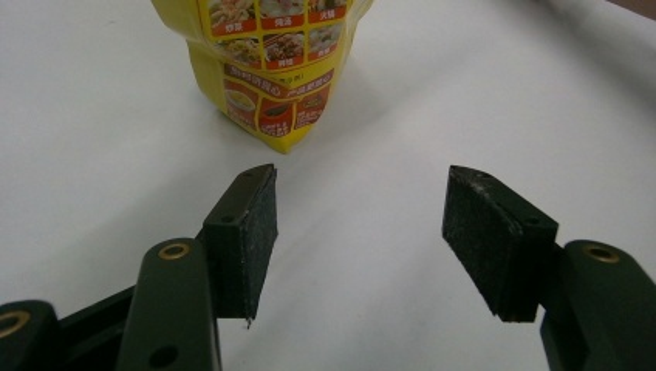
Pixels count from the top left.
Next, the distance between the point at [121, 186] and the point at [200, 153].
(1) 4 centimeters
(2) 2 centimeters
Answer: 1
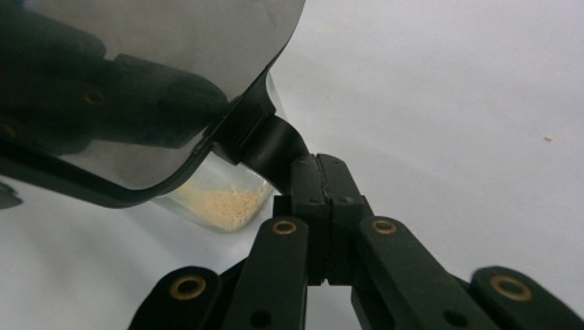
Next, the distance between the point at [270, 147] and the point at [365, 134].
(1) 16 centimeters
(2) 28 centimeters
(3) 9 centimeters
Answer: 3
